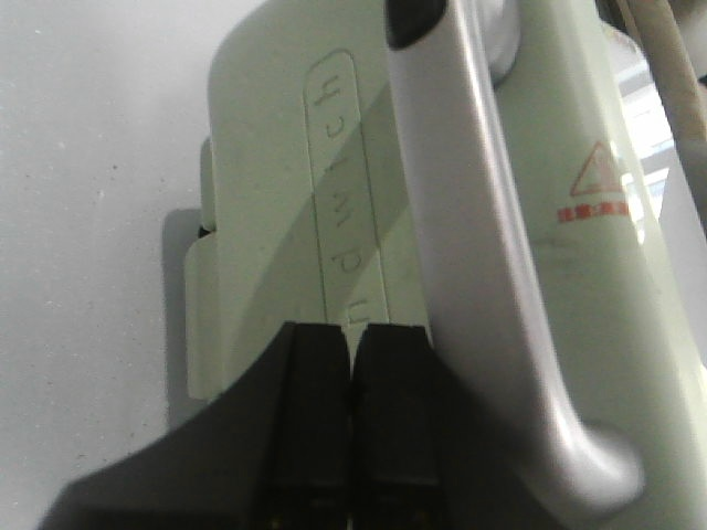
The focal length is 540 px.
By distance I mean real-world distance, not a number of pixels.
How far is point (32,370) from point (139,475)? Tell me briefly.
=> About 23.9 cm.
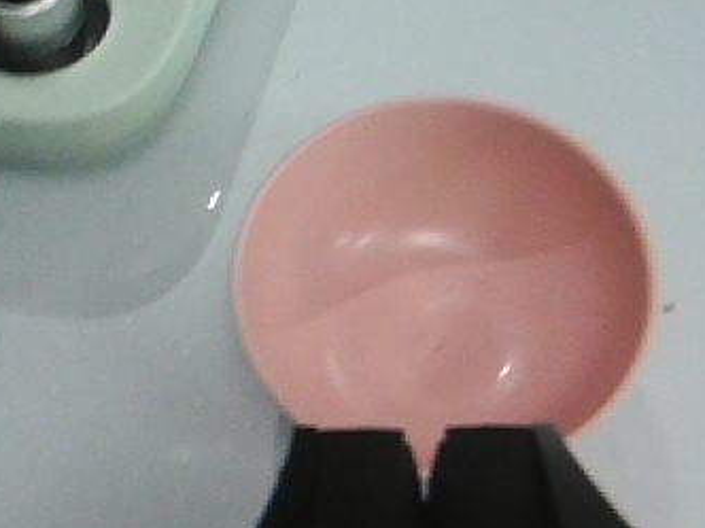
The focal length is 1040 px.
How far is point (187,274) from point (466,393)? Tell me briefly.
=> About 11.4 cm.
